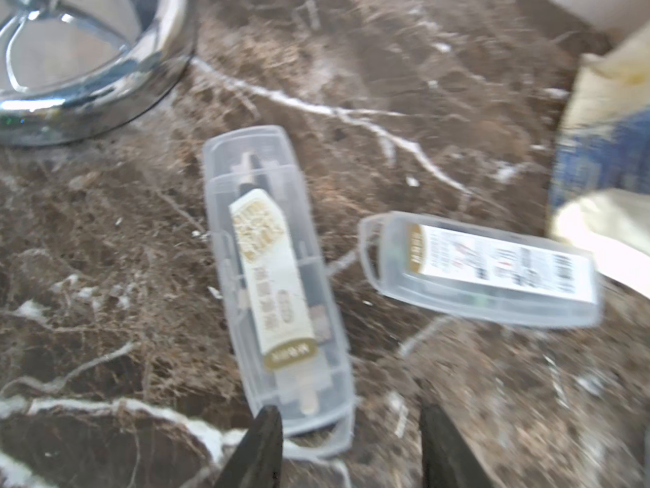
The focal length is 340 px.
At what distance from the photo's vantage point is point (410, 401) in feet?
0.538

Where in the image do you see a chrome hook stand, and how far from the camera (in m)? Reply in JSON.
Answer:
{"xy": [25, 33], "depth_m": 0.156}

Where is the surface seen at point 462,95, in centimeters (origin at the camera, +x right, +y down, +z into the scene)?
(9.4, -9.5, 22.1)

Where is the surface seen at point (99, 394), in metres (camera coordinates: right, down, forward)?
(-0.088, 0.055, 0.143)

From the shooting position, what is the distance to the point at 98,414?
5.56 inches

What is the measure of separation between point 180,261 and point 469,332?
0.149 m

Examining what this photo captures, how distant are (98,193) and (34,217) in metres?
0.025

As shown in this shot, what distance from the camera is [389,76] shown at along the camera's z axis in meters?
0.213

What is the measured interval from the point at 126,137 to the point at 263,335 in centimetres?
11.3

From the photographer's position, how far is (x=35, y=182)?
15.8 centimetres

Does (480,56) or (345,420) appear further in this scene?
(480,56)

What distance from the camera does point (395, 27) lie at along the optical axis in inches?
8.87

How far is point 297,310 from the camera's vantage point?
0.148 metres

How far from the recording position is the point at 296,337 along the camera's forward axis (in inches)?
5.68

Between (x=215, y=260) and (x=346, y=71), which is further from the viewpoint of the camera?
(x=346, y=71)

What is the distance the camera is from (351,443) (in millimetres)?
154

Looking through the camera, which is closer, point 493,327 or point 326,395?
point 326,395

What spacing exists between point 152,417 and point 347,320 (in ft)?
0.292
